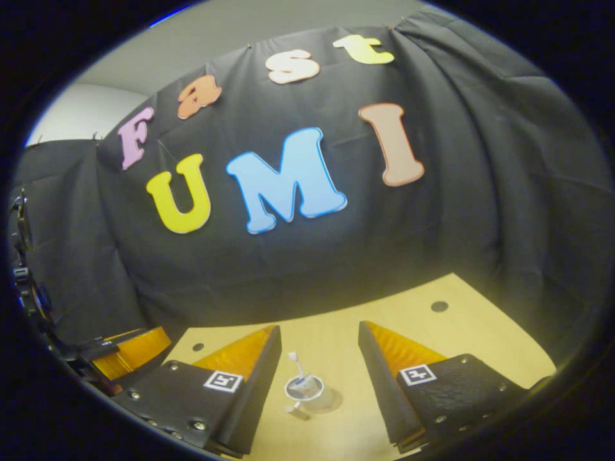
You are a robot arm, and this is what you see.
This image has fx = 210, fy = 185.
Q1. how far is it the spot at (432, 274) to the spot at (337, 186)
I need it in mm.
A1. 536 mm.

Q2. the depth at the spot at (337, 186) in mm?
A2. 659 mm.

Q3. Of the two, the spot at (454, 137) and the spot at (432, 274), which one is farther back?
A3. The spot at (432, 274).

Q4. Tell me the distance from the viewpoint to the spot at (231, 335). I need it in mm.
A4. 650 mm.

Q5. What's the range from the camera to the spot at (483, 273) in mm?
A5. 636 mm.

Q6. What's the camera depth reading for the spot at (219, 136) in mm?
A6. 665 mm.

